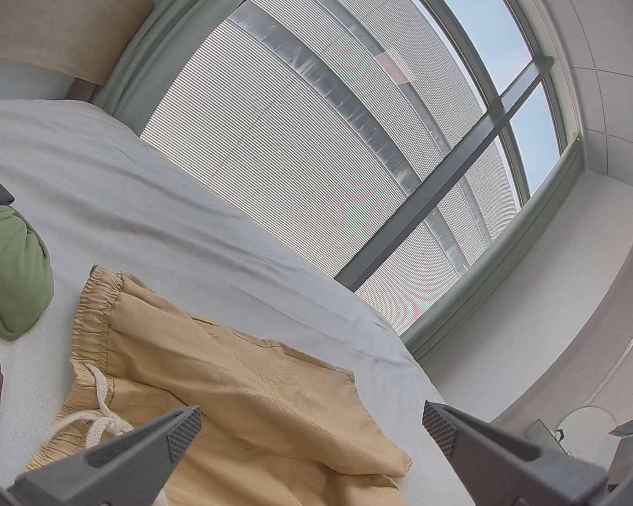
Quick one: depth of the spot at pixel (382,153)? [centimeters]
131.1 centimeters.
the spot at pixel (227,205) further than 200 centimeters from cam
No.
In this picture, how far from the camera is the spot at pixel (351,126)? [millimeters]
1197 millimeters.
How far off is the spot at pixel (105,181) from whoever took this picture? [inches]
14.3 inches.
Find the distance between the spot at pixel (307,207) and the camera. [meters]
1.305 meters.
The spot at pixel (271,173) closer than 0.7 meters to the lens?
No.
